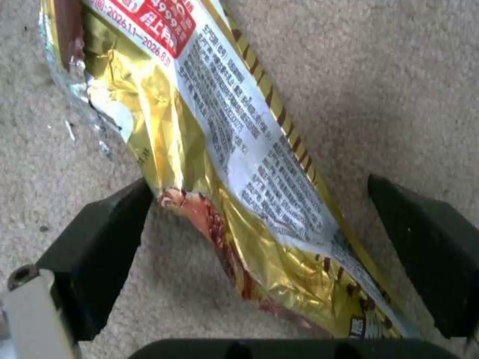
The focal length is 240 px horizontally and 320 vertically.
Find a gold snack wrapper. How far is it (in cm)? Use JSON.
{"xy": [175, 76], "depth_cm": 8.2}
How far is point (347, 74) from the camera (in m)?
0.112
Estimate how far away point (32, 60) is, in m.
0.108
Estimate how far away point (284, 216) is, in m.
0.104
